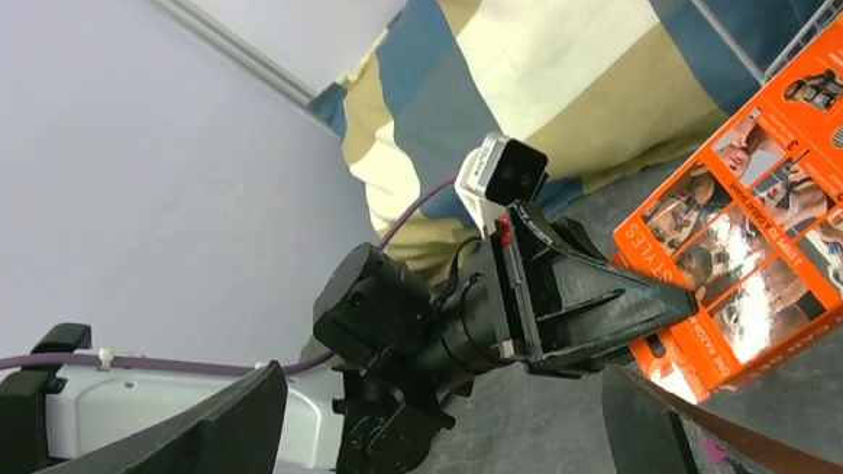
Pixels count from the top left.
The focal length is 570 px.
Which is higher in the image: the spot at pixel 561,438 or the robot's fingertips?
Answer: the robot's fingertips
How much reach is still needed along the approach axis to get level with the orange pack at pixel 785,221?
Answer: approx. 9.6 centimetres
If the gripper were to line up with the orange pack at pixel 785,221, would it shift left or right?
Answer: right
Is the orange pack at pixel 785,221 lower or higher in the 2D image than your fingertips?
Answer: higher
